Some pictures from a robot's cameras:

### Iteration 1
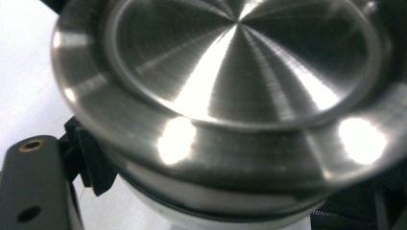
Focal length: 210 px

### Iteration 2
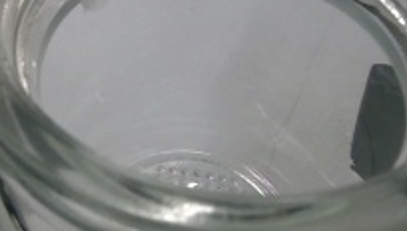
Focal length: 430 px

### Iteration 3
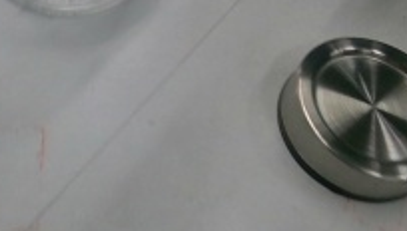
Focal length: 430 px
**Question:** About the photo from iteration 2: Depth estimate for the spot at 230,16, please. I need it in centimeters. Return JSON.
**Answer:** {"result_cm": 26.0}

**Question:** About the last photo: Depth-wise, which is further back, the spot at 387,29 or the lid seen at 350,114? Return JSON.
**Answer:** {"result": "spot at 387,29"}

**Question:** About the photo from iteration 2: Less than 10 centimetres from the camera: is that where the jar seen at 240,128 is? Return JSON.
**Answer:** {"result": false}

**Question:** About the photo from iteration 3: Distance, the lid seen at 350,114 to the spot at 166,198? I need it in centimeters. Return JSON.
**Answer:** {"result_cm": 8.3}

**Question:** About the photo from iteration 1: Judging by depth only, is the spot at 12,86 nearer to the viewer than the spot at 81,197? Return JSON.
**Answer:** {"result": false}

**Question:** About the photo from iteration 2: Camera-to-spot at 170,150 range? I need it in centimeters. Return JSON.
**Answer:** {"result_cm": 20.4}

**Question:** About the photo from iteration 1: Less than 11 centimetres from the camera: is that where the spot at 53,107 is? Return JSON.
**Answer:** {"result": false}

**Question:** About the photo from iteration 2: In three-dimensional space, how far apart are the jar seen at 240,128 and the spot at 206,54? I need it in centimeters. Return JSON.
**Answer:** {"result_cm": 5.1}

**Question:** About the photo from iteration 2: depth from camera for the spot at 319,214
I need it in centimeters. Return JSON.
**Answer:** {"result_cm": 7.0}

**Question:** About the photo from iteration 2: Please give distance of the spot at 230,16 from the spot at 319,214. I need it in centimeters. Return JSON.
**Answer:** {"result_cm": 20.3}

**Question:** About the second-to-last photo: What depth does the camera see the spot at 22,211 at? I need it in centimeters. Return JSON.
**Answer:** {"result_cm": 7.4}

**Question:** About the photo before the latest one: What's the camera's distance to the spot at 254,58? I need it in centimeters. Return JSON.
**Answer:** {"result_cm": 25.0}

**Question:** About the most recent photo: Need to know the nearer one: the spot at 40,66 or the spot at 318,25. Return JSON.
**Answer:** {"result": "spot at 40,66"}

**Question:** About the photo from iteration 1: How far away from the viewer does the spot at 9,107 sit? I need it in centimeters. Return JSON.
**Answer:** {"result_cm": 20.9}

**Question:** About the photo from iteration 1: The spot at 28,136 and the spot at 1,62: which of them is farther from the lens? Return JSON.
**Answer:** {"result": "spot at 1,62"}

